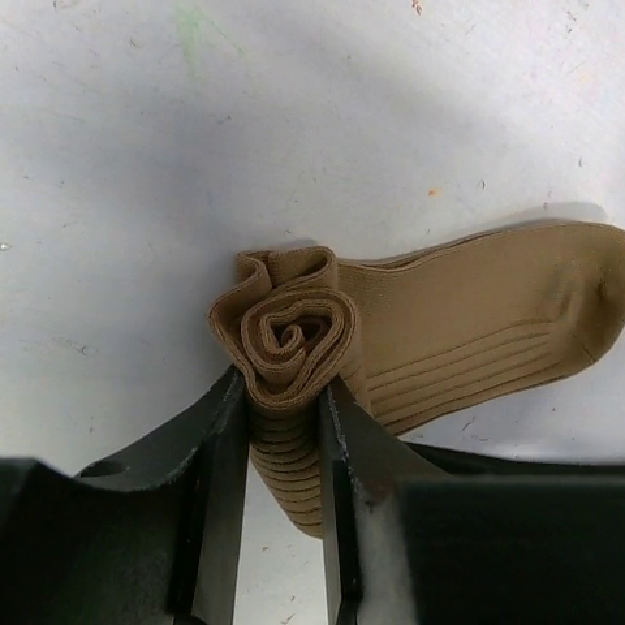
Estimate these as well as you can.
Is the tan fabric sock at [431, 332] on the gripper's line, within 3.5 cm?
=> no
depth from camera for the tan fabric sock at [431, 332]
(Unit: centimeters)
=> around 19.0 cm
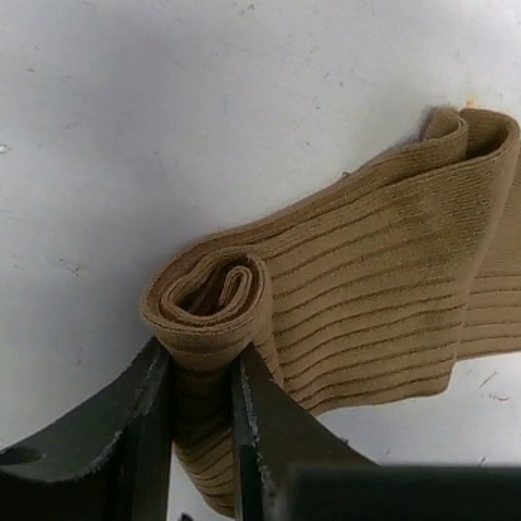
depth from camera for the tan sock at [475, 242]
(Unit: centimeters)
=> around 16.3 cm
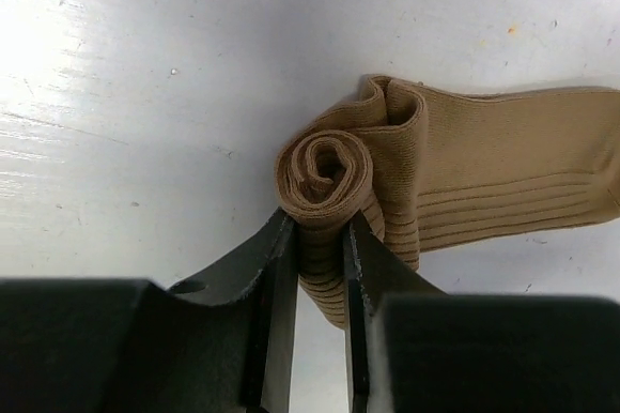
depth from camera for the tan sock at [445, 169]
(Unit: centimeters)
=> around 18.0 cm
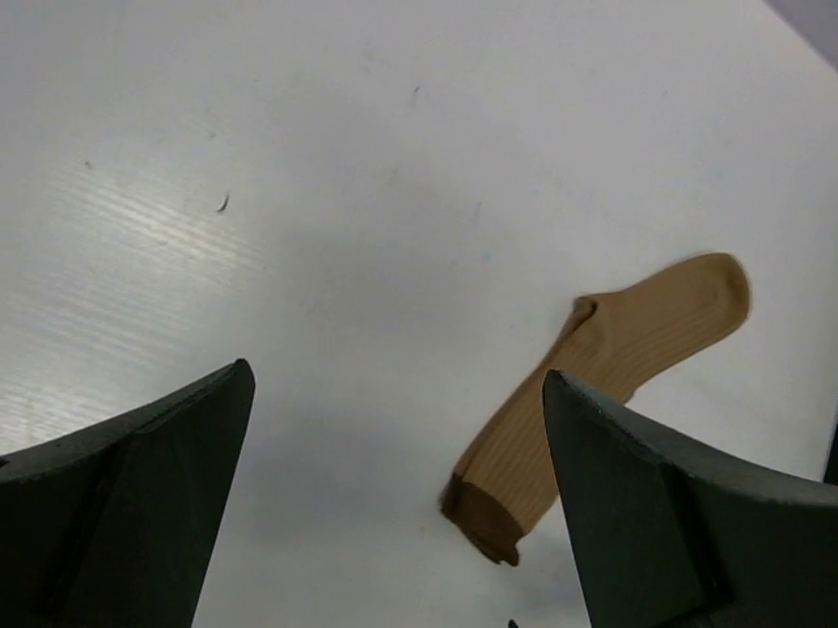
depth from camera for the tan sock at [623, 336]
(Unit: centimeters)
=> around 40.0 cm
